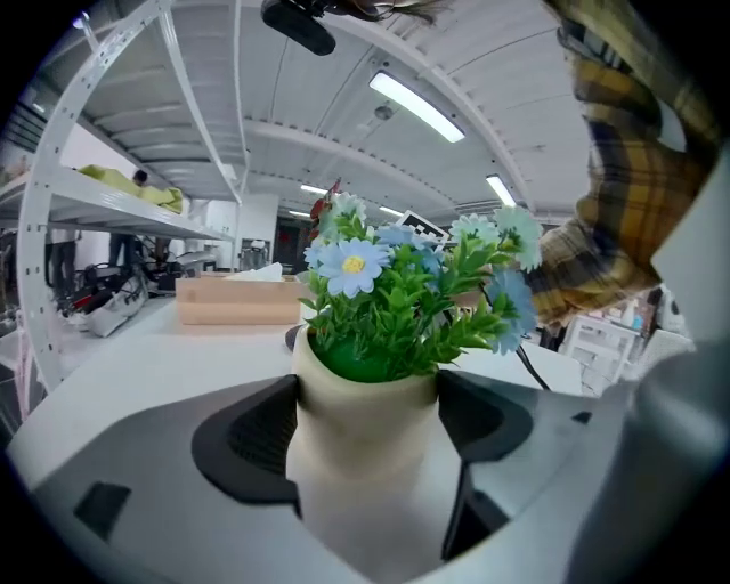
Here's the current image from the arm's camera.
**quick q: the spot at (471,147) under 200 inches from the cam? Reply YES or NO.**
YES

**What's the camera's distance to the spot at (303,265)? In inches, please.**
about 75 inches

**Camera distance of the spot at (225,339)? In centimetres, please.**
about 21 centimetres

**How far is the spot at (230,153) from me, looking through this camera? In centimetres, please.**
about 113 centimetres

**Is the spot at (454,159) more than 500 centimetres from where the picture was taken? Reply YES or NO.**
NO

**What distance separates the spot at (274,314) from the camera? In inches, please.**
about 12 inches

